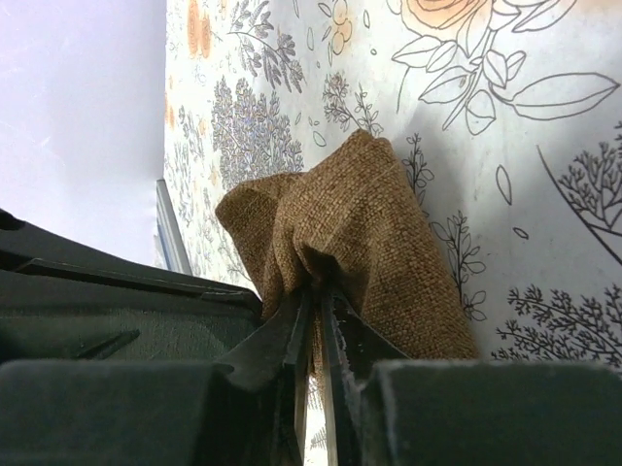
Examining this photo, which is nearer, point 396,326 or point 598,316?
point 598,316

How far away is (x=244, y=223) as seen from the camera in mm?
140

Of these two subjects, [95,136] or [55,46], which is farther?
[95,136]

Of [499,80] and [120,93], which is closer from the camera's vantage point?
[499,80]

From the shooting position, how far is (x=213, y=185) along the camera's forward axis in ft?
1.06

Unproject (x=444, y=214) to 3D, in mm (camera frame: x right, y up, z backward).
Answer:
(35, 5, -109)

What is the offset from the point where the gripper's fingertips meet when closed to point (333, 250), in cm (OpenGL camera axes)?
(0.4, 1.5, 4.0)

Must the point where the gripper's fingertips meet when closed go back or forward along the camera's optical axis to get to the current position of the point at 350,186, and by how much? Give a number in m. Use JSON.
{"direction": "back", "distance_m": 0.043}

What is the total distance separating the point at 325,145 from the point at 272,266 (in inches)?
2.29

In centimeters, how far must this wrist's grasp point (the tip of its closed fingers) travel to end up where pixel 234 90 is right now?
15.5

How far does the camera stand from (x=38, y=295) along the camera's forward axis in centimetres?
10.6

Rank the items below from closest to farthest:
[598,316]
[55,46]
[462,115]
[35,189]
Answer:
[598,316] < [462,115] < [55,46] < [35,189]

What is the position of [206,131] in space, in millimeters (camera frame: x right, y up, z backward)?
(-80, 78, -325)

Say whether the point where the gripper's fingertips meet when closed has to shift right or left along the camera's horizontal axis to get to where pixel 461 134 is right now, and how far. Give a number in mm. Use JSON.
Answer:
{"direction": "right", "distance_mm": 34}

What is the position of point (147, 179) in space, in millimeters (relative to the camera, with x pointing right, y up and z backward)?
(-228, 75, -591)

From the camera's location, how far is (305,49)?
16.8cm

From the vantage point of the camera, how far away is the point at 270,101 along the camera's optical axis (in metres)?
0.20

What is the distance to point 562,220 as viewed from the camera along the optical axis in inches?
3.18

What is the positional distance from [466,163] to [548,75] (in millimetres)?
26

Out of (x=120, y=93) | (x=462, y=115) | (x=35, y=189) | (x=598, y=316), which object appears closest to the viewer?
(x=598, y=316)

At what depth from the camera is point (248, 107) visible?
23.5 cm

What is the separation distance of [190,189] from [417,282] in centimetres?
33.1

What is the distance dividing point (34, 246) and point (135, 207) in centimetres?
52.8

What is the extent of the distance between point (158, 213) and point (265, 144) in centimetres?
43.7

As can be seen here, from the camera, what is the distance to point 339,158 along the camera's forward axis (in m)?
0.11

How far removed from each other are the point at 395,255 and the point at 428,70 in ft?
0.16

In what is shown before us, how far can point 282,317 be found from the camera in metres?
0.11
